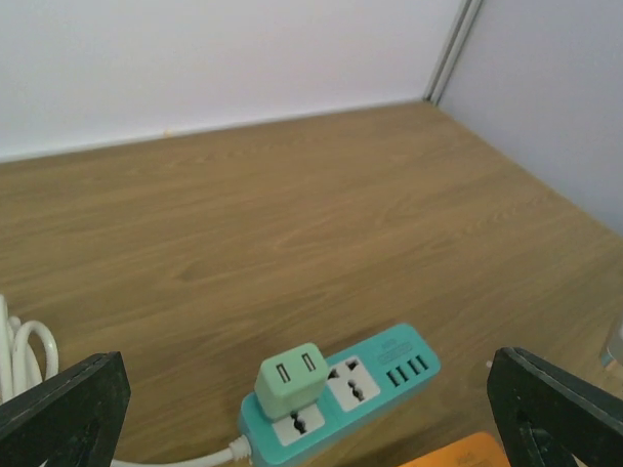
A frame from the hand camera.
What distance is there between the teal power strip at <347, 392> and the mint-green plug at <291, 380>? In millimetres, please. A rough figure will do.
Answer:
67 mm
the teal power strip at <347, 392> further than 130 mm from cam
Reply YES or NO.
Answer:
YES
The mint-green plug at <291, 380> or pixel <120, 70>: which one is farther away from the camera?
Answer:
Pixel <120, 70>
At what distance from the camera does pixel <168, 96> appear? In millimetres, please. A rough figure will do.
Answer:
512 mm
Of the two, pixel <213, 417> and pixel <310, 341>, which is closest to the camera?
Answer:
Pixel <213, 417>
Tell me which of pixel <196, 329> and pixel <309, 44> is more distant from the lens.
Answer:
Pixel <309, 44>
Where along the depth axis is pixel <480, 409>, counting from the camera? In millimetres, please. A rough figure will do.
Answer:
335 mm
